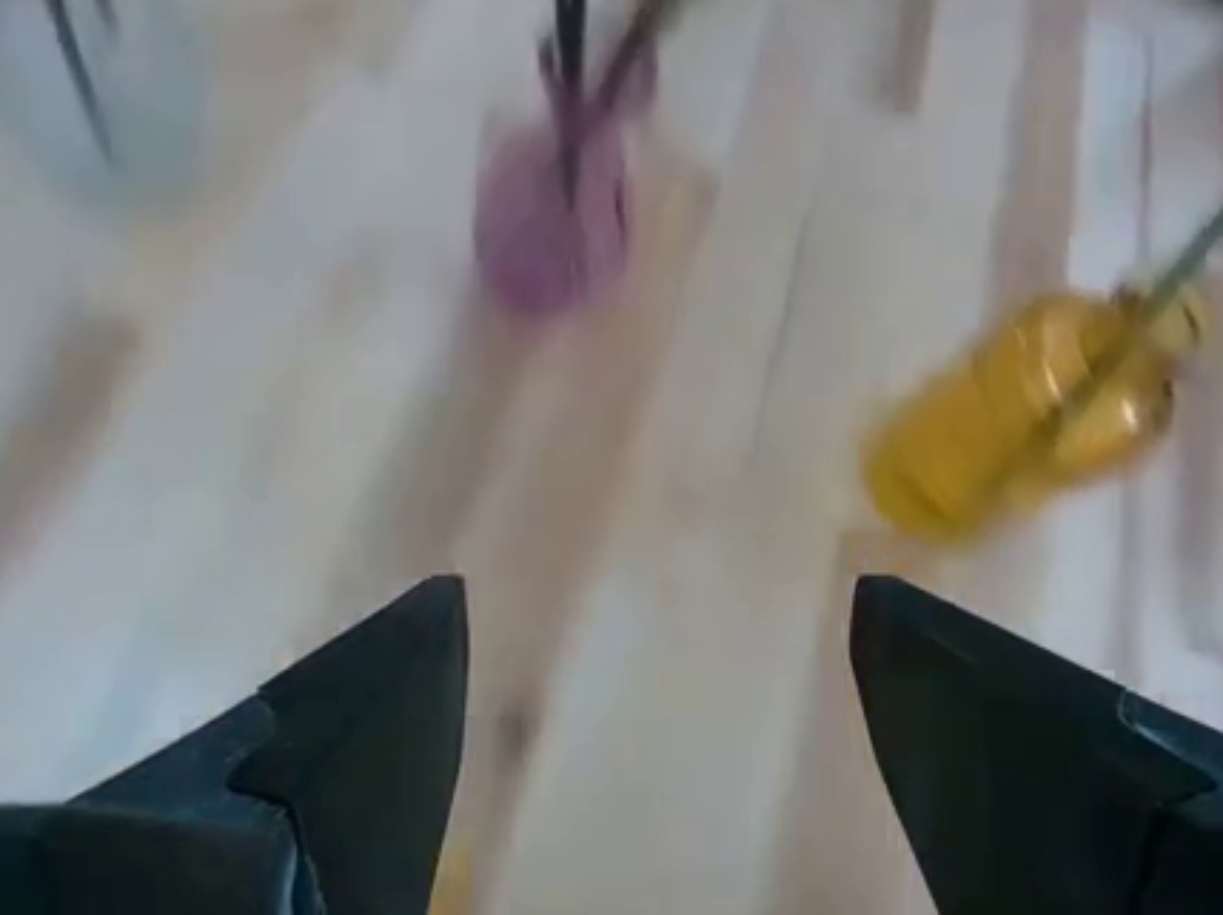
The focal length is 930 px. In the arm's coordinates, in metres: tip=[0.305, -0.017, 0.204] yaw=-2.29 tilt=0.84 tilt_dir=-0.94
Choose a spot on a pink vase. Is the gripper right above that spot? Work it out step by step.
Pink vase: at (551, 240)
Spot straight below the gripper: (455, 814)
Error right in the picture ≈ 0.017 m
Error up in the picture ≈ 0.189 m
Picture right, in the arm's axes = (cos(yaw), sin(yaw)) = (cos(-2.29), sin(-2.29)) = (-0.659, -0.752)
Picture up, in the arm's axes = (-sin(yaw), cos(yaw)) = (0.752, -0.659)
Move = error right × picture right + error up × picture up = 0.017 × (-0.659, -0.752) + 0.189 × (0.752, -0.659) = (0.131, -0.137) m
Target = tip + move = (0.305, -0.017) + (0.131, -0.137) = (0.436, -0.154) m
Distance to move = √(0.131² + (-0.137)²) = 0.190 m
Lined up (within 0.02 m)? 0.190 ≥ 0.02, so no
